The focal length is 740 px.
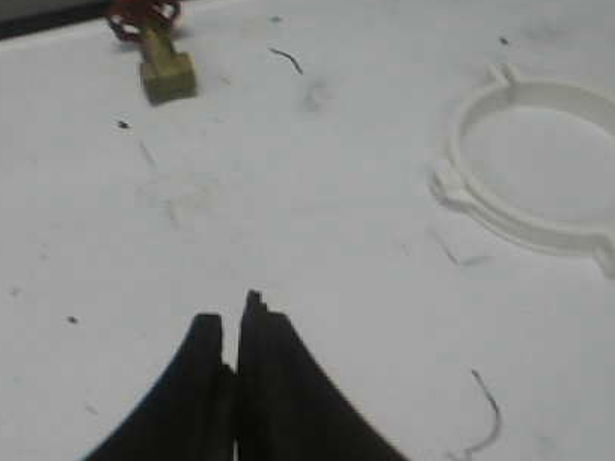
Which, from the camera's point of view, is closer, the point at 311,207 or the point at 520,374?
the point at 520,374

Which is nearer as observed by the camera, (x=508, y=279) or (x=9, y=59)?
(x=508, y=279)

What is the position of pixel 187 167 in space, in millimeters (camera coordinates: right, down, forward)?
(-74, -38, 448)

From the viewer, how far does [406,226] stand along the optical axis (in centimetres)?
42.7

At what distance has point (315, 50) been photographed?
1.697 ft

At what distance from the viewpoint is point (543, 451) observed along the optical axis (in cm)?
35.2

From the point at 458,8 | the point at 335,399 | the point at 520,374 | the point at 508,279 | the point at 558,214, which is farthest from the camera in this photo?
the point at 458,8

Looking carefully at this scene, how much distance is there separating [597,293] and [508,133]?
118 mm

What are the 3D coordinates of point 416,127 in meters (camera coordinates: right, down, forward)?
(0.069, -0.066, 0.475)

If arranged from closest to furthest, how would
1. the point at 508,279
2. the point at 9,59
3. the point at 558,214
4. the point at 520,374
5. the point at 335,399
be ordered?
the point at 335,399 < the point at 520,374 < the point at 508,279 < the point at 558,214 < the point at 9,59

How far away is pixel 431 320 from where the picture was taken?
15.38 inches

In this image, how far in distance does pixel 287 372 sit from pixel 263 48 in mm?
444

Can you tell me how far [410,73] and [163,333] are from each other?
0.821 ft

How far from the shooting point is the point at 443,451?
1.149 ft

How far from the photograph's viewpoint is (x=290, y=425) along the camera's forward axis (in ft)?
0.275

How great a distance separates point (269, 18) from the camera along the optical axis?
1.760ft

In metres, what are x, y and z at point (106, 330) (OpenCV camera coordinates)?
(-0.104, 0.052, 0.379)

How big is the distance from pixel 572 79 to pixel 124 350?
0.340 meters

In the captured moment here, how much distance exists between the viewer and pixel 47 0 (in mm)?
513

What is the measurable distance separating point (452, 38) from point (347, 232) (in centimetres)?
19.1

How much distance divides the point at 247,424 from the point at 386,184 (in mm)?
350

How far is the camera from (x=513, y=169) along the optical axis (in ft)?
1.493

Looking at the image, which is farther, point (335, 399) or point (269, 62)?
point (269, 62)
